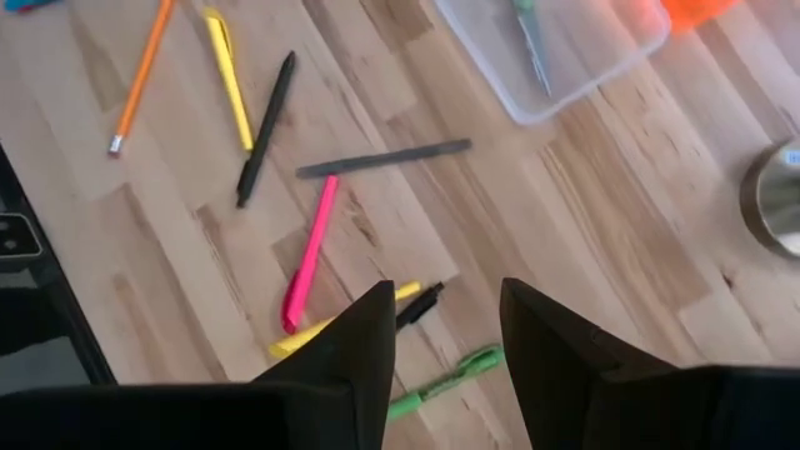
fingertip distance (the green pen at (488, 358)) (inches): 9.5
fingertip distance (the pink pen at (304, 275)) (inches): 9.9
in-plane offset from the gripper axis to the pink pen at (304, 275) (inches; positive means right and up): [-3.8, -4.0]
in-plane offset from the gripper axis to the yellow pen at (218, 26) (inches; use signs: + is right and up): [-7.1, 3.8]
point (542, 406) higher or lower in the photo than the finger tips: lower
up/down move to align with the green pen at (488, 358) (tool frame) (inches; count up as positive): -6.3
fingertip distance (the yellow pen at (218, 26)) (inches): 14.4
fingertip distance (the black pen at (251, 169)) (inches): 11.4
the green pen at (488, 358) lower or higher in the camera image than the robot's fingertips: lower
